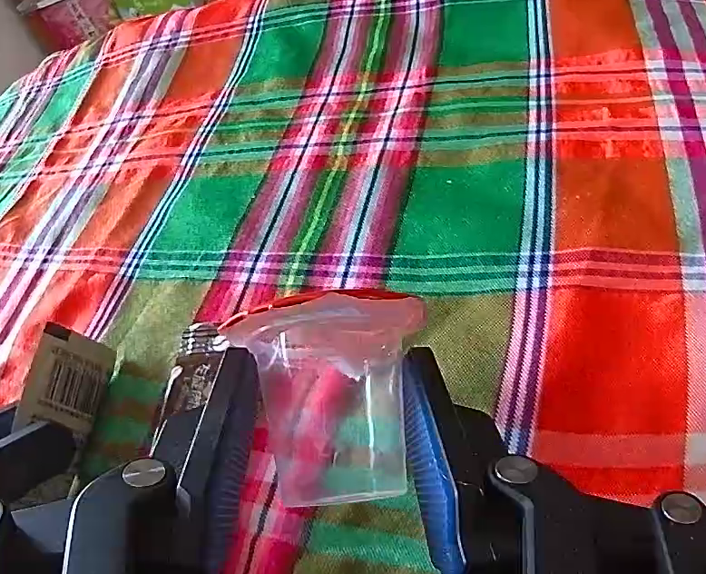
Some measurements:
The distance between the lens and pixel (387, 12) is 26.3 centimeters.
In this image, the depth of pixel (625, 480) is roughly 12.0 centimeters.
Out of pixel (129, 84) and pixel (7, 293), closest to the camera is pixel (7, 293).
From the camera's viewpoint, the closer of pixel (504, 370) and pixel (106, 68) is pixel (504, 370).
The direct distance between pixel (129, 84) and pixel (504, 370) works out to 28.3 centimeters.
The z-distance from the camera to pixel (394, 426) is 11.4 centimeters.
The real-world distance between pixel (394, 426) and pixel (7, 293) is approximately 21.8 centimeters.
